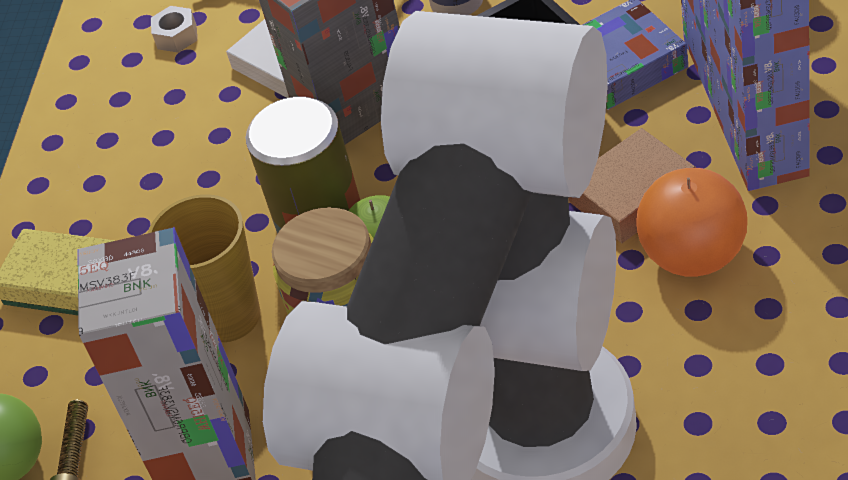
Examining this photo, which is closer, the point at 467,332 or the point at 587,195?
the point at 467,332

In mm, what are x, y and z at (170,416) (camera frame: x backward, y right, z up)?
(-1202, -174, -121)

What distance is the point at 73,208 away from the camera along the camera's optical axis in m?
1.510

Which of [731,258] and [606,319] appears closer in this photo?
[606,319]

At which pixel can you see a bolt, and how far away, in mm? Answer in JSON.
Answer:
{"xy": [72, 441], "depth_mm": 1316}

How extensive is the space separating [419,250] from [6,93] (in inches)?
79.09

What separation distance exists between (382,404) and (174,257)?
0.219 m

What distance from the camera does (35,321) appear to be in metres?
1.430

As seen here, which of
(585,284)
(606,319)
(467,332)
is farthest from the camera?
(606,319)

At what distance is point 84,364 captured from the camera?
4.562ft

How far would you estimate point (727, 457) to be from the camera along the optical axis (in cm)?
123.5

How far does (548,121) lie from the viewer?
3.288 feet

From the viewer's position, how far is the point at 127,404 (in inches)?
46.69

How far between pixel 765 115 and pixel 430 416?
464mm

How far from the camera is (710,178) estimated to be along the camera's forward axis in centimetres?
131.2

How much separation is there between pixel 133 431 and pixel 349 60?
1.303 feet

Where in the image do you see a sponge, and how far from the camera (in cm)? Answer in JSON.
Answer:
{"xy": [43, 271], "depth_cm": 142.6}

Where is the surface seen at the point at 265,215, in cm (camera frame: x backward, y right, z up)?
(-146.6, -13.3, 2.1)

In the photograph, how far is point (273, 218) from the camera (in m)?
1.421
